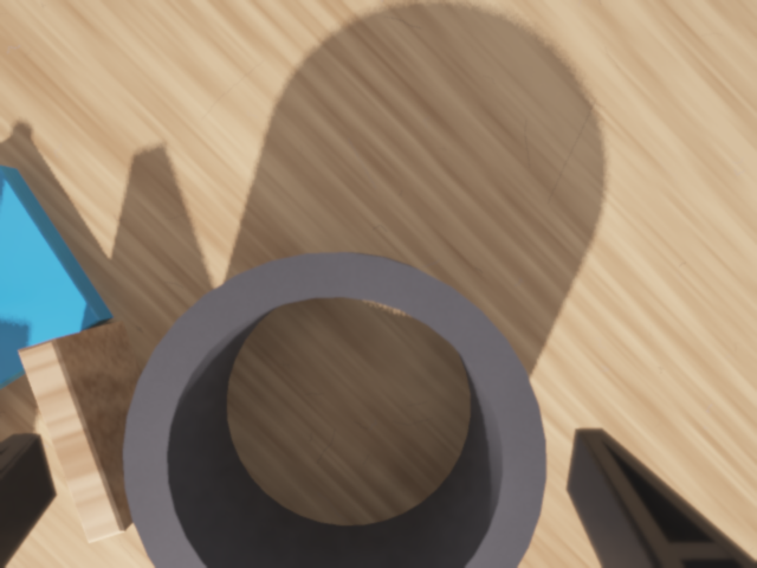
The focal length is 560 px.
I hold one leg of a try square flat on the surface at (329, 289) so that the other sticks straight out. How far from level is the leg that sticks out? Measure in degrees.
90
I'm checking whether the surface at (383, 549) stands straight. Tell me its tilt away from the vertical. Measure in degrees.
0
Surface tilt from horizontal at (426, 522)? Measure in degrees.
90
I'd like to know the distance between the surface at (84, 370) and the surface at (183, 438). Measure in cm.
3.3
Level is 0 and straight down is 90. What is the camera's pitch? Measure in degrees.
87
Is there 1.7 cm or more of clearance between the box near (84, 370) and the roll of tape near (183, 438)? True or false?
false
